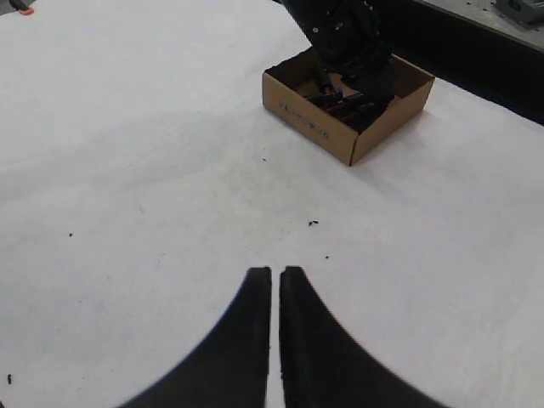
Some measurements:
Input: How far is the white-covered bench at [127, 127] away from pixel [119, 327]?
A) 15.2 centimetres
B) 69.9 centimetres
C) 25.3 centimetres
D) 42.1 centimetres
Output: C) 25.3 centimetres
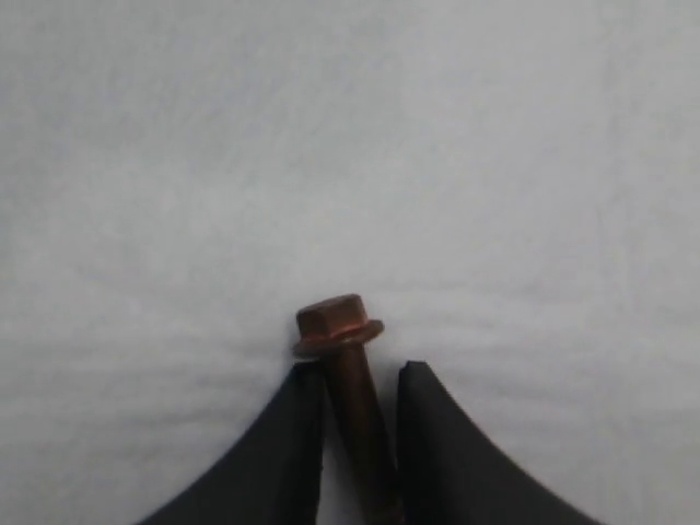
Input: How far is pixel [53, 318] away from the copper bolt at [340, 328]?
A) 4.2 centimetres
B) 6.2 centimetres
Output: B) 6.2 centimetres
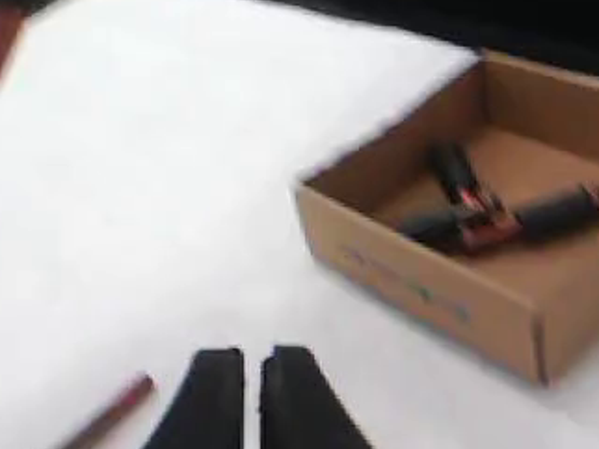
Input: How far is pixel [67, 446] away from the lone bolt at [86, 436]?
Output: 0.9 centimetres
